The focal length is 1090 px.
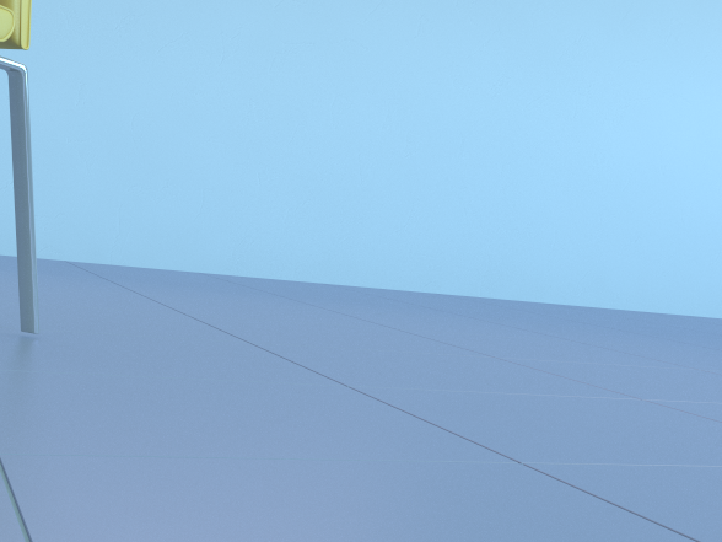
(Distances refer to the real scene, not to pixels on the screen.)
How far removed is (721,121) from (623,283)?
2.23 feet

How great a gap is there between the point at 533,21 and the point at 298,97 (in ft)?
2.76

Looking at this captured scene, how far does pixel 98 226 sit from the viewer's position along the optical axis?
10.3 ft

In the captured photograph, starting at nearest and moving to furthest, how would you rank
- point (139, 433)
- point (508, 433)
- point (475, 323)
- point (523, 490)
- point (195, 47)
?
1. point (523, 490)
2. point (139, 433)
3. point (508, 433)
4. point (475, 323)
5. point (195, 47)

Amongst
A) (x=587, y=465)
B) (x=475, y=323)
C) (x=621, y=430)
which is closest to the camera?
(x=587, y=465)

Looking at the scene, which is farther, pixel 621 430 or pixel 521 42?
pixel 521 42

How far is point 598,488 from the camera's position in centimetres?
77

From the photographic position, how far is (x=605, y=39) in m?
3.68

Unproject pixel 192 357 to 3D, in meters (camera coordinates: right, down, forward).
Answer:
(-0.20, 0.10, 1.27)

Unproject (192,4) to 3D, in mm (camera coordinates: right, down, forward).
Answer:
(-493, -776, 3201)

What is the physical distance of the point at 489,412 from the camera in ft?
3.55

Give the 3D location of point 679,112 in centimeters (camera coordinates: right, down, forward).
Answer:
(110, -55, 380)

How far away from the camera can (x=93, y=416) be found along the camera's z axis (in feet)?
2.77

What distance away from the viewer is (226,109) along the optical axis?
3.25 m

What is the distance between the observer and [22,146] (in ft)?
4.10

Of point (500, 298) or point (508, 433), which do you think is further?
point (500, 298)

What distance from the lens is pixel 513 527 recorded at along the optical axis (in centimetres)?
64

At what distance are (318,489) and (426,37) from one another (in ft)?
9.58

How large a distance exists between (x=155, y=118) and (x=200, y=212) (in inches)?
11.9

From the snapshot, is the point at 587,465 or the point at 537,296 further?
the point at 537,296

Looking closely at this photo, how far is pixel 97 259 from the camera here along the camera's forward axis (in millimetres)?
3155

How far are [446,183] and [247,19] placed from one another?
2.66 ft

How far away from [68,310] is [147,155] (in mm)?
1576
